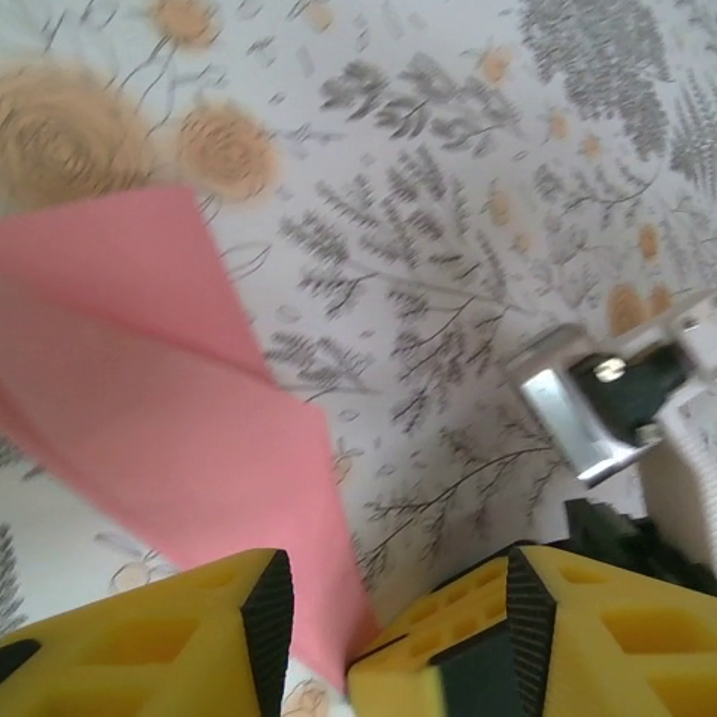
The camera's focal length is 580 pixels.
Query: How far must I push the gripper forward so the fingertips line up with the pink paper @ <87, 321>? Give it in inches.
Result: 2.2 inches.
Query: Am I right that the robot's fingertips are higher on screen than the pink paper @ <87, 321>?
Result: No.
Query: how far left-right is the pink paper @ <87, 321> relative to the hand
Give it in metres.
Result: 0.073 metres left.
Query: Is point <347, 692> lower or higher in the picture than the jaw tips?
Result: Lower.
